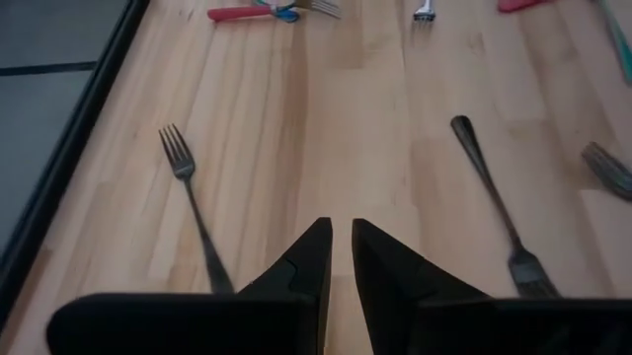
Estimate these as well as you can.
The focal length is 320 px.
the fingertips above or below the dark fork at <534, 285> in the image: Above.
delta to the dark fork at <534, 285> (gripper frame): 0.161 meters to the right; 0.108 meters down; 0.111 meters forward.
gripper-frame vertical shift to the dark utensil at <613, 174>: 0.032 meters down.
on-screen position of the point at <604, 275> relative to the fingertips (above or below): Below.
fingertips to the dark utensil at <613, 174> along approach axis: 0.162 meters.
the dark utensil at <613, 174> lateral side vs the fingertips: Right.
